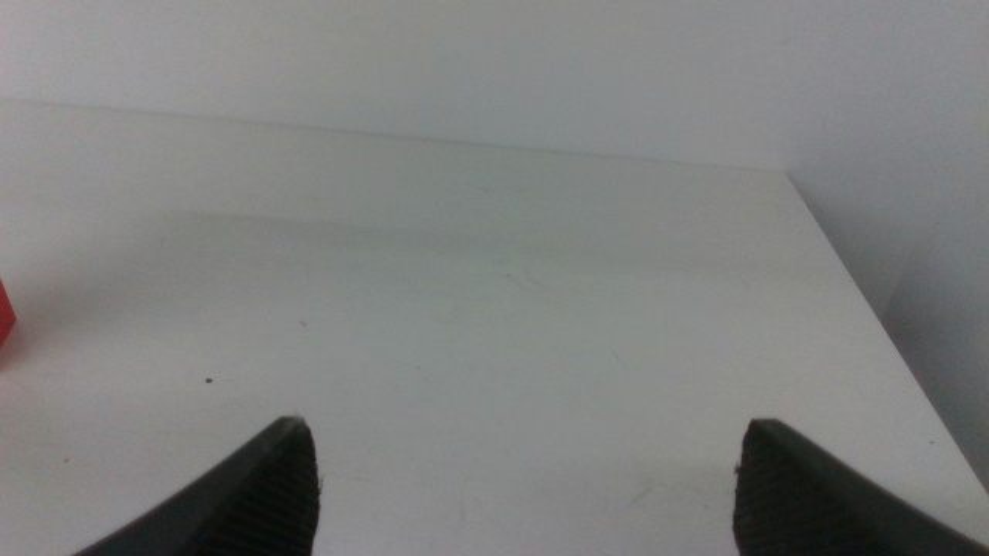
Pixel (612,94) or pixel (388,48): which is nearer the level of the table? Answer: pixel (612,94)
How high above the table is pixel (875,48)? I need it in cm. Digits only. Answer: 11.5
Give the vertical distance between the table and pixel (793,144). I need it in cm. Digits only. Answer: 2.9
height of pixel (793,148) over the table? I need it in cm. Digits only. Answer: 2.5
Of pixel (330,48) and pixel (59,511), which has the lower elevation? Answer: pixel (59,511)
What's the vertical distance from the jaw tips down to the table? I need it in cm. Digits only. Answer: 14.1
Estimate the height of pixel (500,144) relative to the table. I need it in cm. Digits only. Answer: 0.0
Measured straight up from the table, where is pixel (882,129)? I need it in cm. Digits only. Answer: 5.0
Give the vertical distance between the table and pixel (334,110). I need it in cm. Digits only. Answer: 2.0
